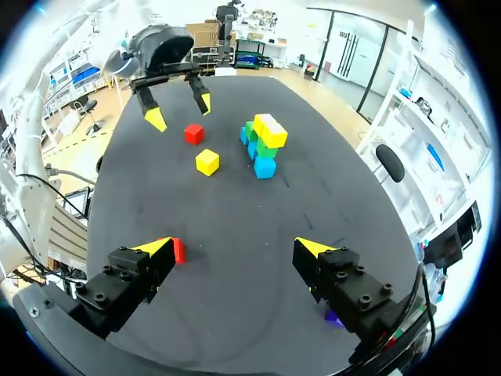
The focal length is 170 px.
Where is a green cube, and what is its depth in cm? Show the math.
Location: (263, 152)
Endpoints: (257, 145), (274, 156)
Span in pixels = sqrt((274 - 257)^2 + (156 - 145)^2) = 20 px
True span: about 3.6 cm
Depth = focal length * true span / span in pixels = 170 * 3.6 / 20 = 30.6 cm
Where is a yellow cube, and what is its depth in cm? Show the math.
Location: (207, 160)
Endpoints: (199, 170), (215, 153)
Span in pixels = sqrt((215 - 199)^2 + (170 - 153)^2) = 23 px
True span: about 4.1 cm
Depth = focal length * true span / span in pixels = 170 * 4.1 / 23 = 30.3 cm
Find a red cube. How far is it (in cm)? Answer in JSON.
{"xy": [193, 133], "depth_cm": 32.1}
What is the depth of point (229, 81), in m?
0.60
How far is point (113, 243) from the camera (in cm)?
19.3
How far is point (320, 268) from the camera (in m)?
0.07
